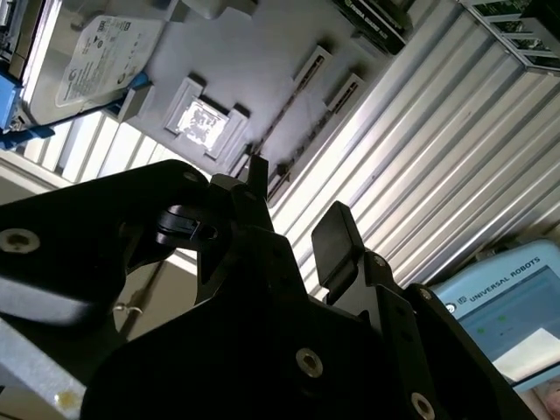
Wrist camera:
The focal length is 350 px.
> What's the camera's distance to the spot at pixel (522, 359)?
~427 mm
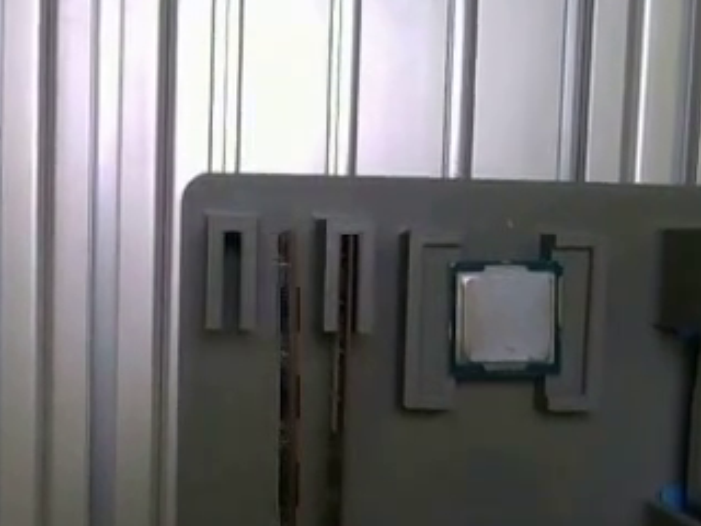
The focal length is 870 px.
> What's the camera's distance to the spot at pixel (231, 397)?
~282 mm
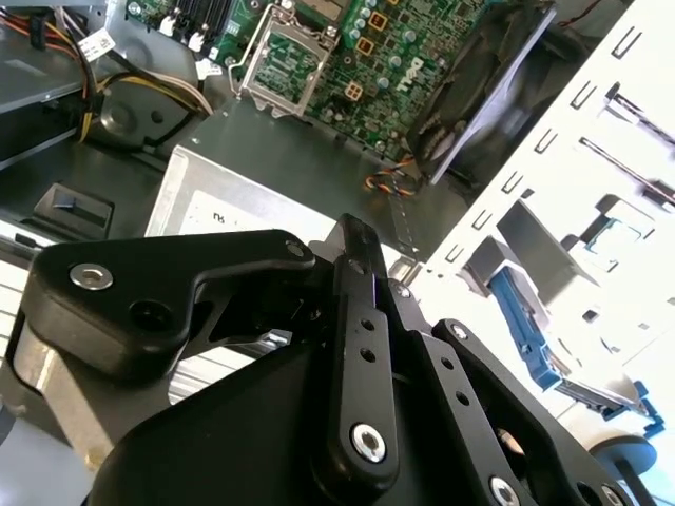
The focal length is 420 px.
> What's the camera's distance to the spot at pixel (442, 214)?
~237 mm
